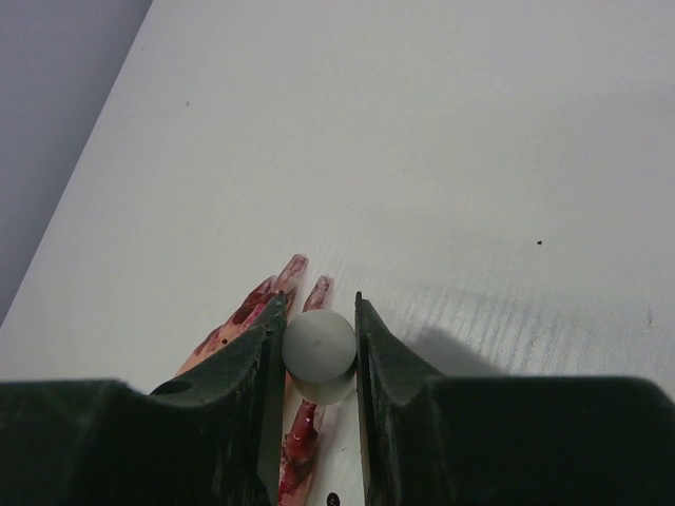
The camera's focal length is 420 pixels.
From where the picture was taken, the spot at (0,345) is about forty-seven centimetres away.
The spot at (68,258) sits forty-two centimetres from the camera.
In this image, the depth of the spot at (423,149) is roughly nineteen centimetres.
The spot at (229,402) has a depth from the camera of six centimetres.
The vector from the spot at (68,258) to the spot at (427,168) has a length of forty centimetres.
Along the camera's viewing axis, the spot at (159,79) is forty-two centimetres out.
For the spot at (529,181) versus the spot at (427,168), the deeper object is the spot at (427,168).
